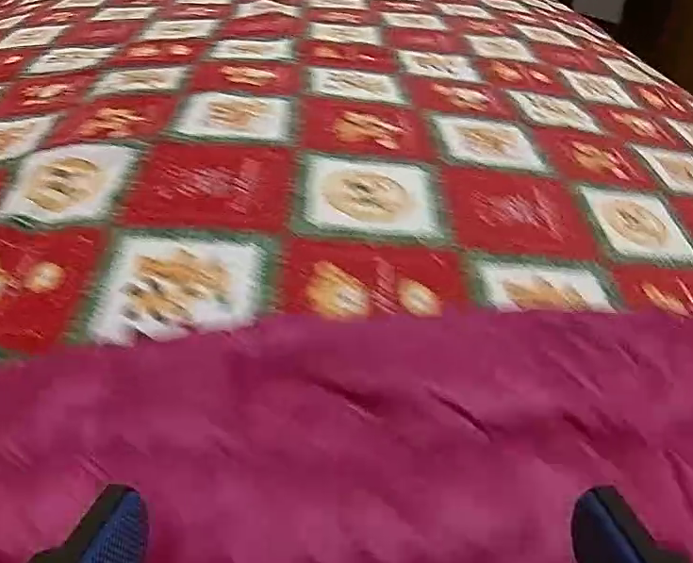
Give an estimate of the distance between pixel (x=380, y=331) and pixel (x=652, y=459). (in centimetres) approximately 12.8 centimetres
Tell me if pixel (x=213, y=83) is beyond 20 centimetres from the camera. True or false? true
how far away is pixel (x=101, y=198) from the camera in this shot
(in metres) approximately 0.333 metres
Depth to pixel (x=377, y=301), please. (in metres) approximately 0.286 metres
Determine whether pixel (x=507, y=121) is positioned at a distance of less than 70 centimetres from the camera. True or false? true
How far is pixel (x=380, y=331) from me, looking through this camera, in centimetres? approximately 24.9 centimetres
